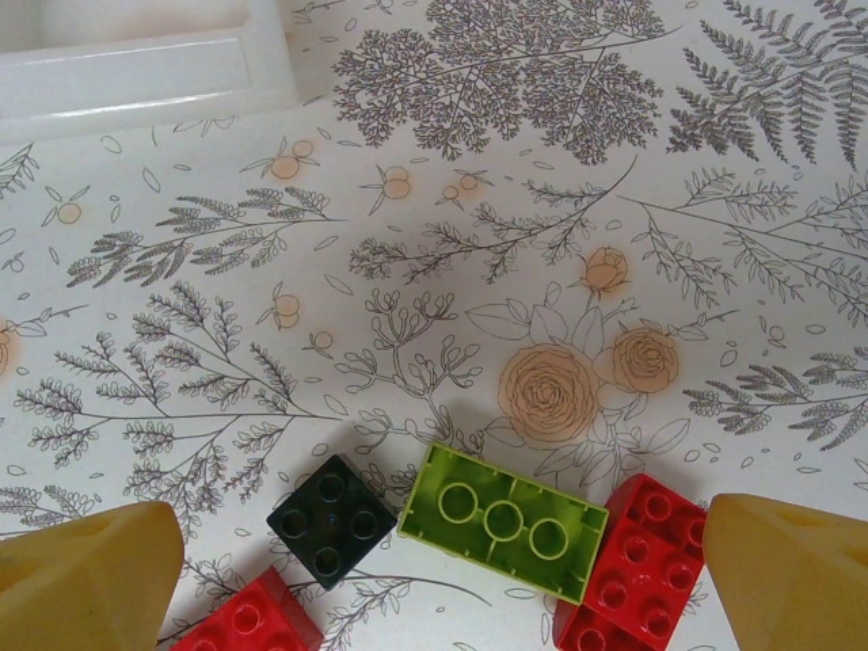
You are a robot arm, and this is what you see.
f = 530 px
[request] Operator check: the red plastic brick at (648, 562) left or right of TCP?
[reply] To bring the tool in line with the red plastic brick at (648, 562), nudge it right.
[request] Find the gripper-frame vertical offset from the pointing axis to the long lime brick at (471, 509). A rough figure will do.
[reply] The up/down move of the end effector in its own frame that lines it up with the long lime brick at (471, 509) is 2 in down.
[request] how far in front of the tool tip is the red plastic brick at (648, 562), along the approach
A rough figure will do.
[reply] Moving straight along its axis, the tool tip reaches the level of the red plastic brick at (648, 562) after 2 in.
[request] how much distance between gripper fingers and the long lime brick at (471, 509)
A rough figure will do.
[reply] The separation between the fingertips and the long lime brick at (471, 509) measures 3 in.
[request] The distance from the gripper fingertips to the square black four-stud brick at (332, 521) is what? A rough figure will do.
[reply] The straight-line distance between the gripper tips and the square black four-stud brick at (332, 521) is 4 in.
